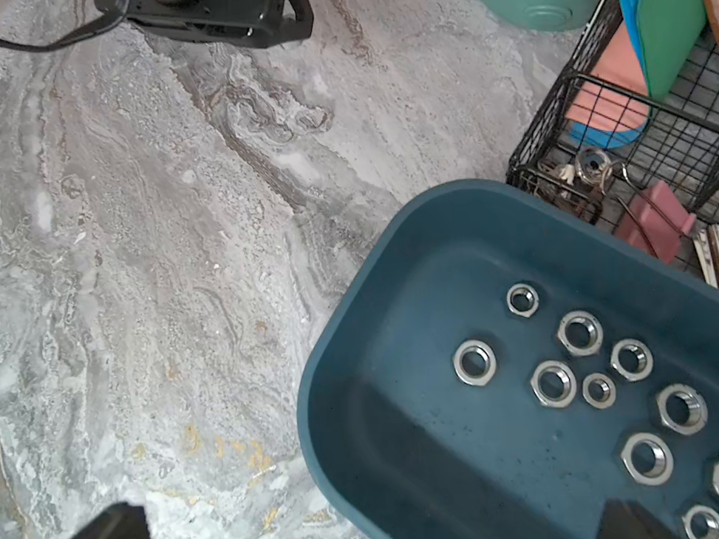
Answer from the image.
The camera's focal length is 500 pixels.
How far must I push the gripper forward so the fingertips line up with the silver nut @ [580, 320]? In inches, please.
7.0 in
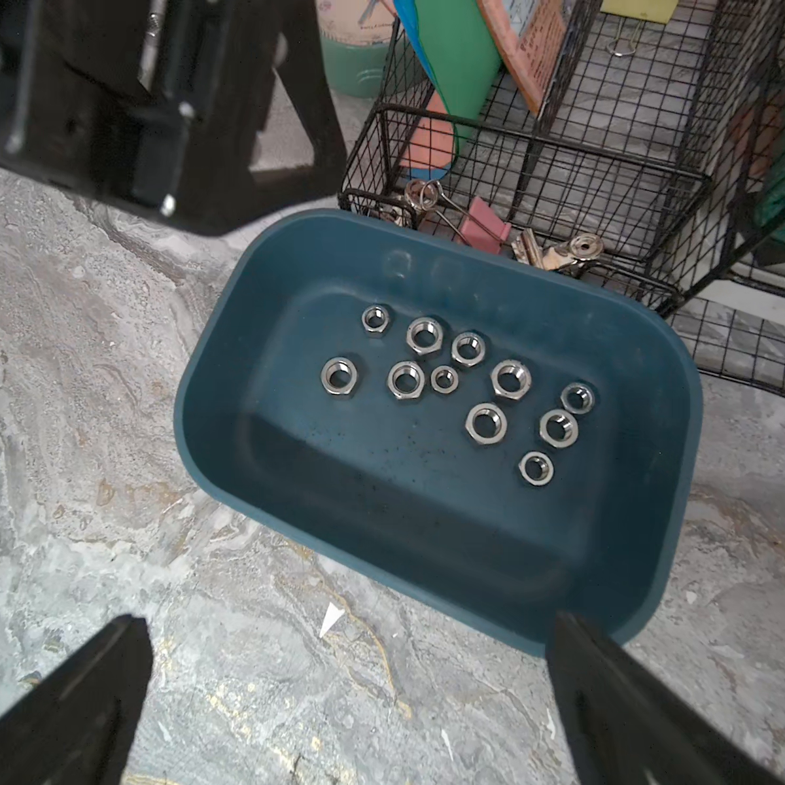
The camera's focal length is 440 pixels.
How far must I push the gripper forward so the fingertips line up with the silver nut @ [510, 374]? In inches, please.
7.6 in
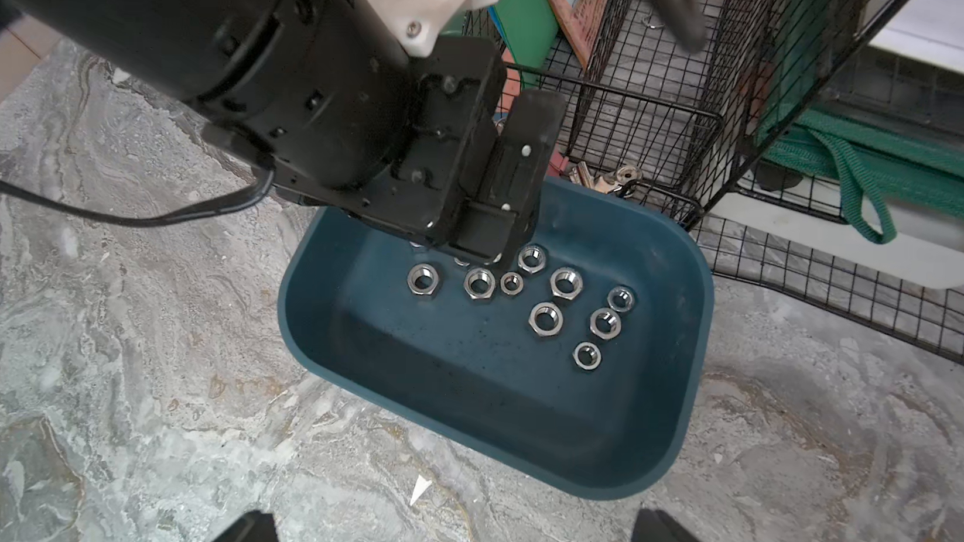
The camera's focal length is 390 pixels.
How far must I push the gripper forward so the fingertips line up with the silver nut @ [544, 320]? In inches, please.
7.8 in
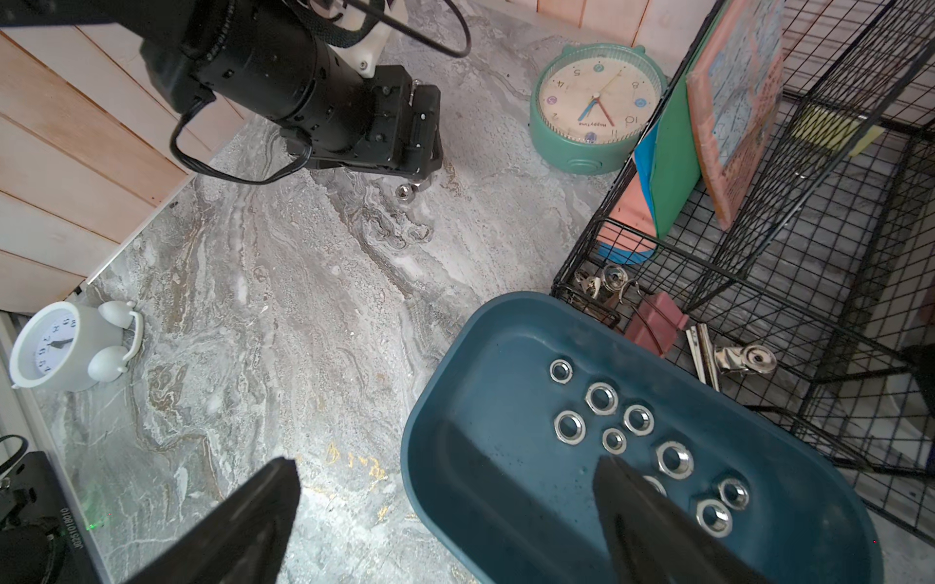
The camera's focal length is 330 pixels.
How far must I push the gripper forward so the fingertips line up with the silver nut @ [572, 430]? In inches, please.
5.0 in
